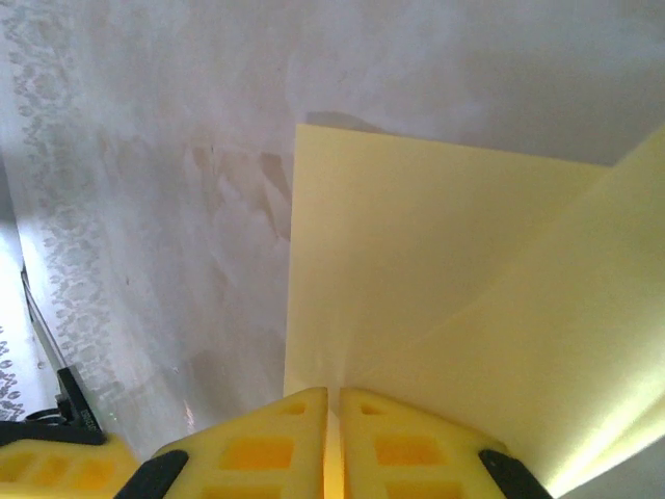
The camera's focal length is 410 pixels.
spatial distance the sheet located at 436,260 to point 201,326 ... 0.107 metres
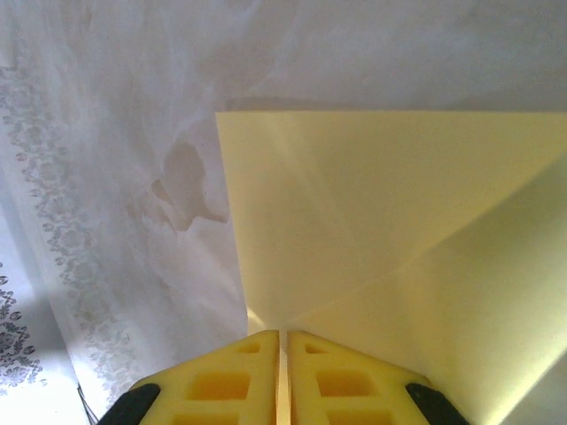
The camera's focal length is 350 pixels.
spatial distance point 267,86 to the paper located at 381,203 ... 0.035 metres
